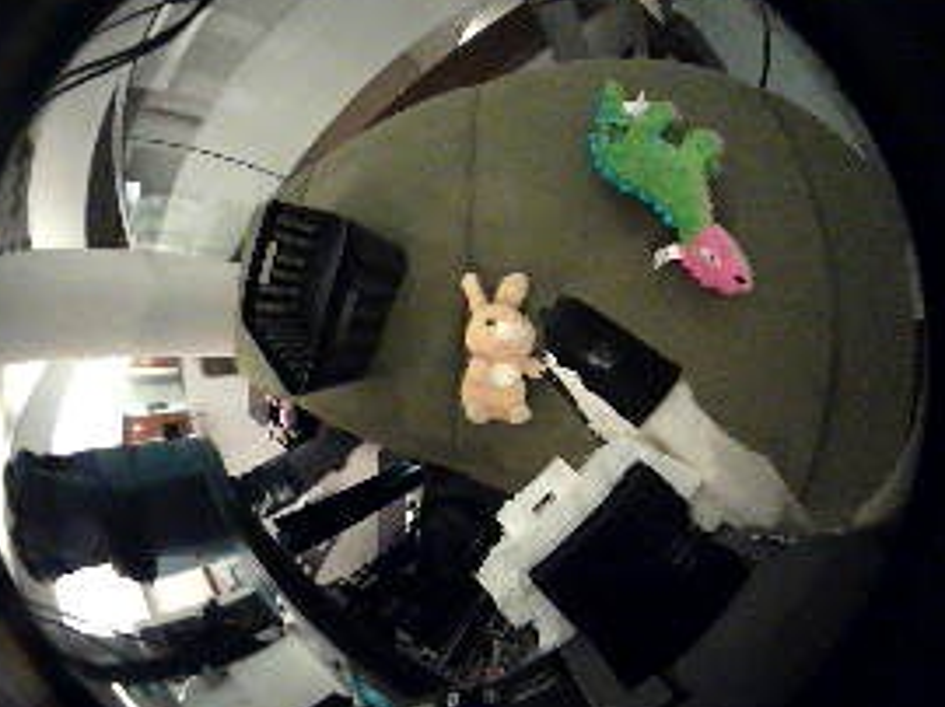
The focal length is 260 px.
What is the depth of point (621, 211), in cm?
26.4
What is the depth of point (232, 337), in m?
1.195
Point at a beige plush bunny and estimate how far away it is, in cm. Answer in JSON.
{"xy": [498, 344], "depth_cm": 28.2}
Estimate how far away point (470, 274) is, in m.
0.325
